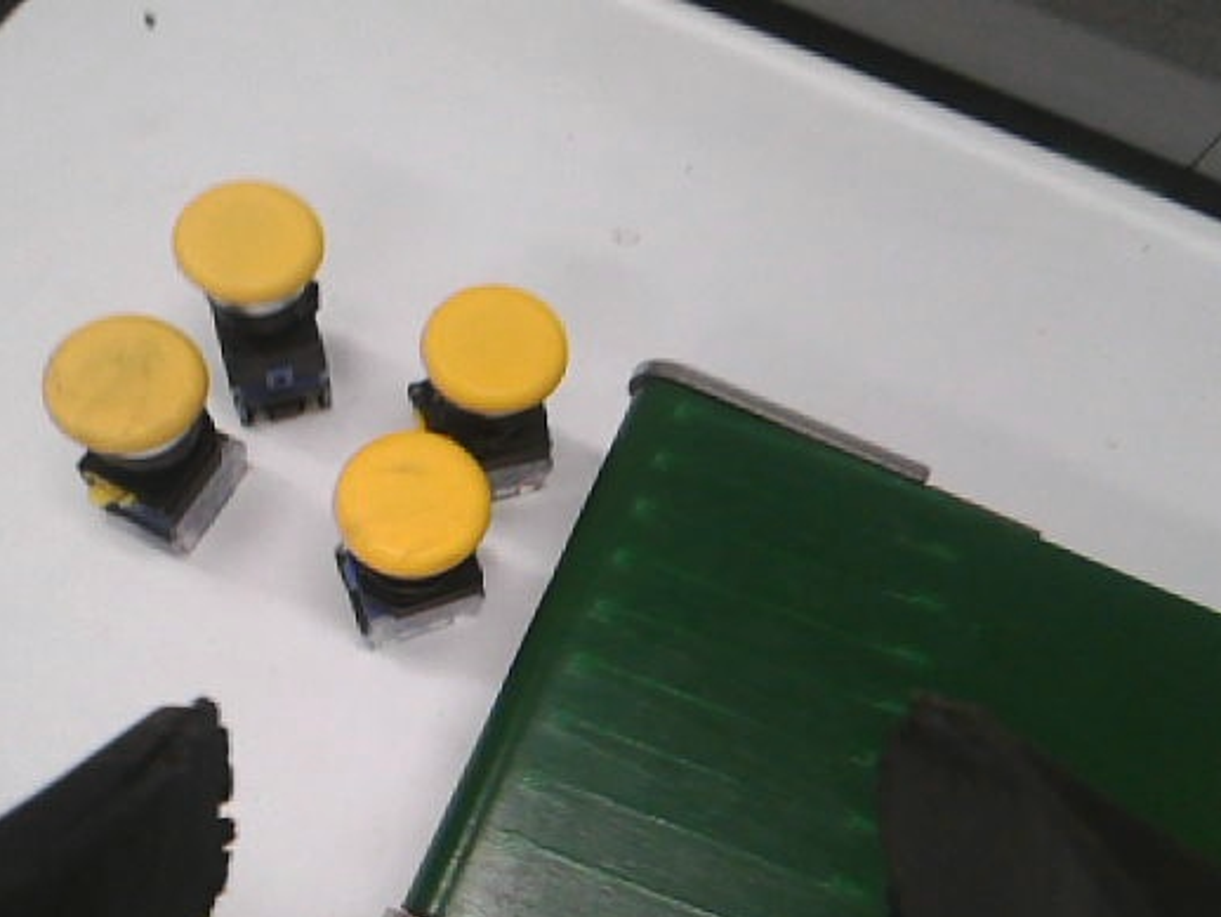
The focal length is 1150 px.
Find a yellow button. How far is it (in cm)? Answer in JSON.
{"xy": [411, 493], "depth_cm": 28.1}
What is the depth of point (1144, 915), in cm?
7.8
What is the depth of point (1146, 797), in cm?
28.0
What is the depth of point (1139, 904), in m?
0.08
